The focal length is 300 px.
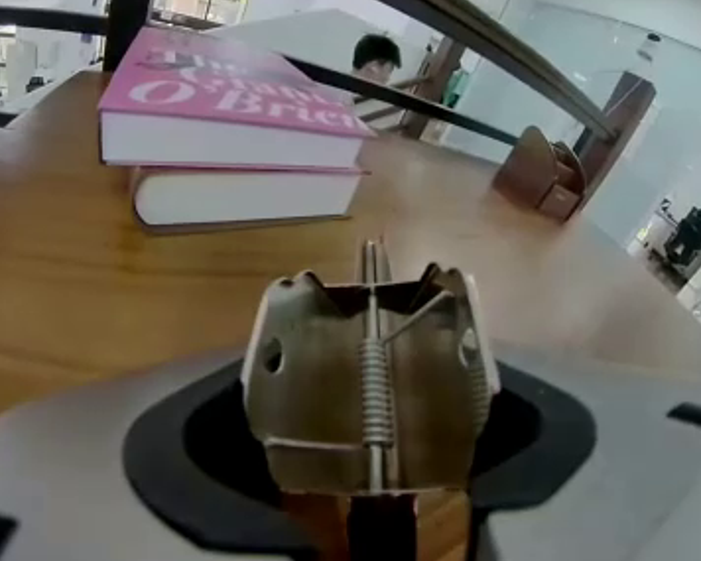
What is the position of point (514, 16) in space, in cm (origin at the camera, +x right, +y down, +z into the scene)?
(212.7, -318.4, 243.6)

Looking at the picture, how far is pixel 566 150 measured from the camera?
45.8 centimetres

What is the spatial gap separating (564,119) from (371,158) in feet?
11.103

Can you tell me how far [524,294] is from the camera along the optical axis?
259 millimetres

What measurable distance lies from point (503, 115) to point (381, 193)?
3.723 metres

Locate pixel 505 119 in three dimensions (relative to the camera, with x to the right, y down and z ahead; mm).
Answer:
(1900, -1862, 2943)

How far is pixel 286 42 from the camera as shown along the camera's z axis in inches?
50.72

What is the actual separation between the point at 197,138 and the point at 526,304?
0.282m

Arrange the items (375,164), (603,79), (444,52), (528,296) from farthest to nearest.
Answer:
1. (603,79)
2. (444,52)
3. (375,164)
4. (528,296)

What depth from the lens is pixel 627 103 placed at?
812 millimetres

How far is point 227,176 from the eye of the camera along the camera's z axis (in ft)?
0.539

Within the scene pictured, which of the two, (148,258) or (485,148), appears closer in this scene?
(148,258)

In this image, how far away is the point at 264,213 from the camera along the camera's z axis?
205mm

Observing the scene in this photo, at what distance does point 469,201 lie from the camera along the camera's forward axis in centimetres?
37.7

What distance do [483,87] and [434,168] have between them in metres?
3.883

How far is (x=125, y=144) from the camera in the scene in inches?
4.56

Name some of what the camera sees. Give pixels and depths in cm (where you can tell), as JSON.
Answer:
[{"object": "small wooden holder", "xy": [562, 166], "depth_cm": 44.2}, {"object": "metal spring clip", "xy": [369, 371]}]

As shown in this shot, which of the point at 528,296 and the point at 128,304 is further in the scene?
the point at 528,296
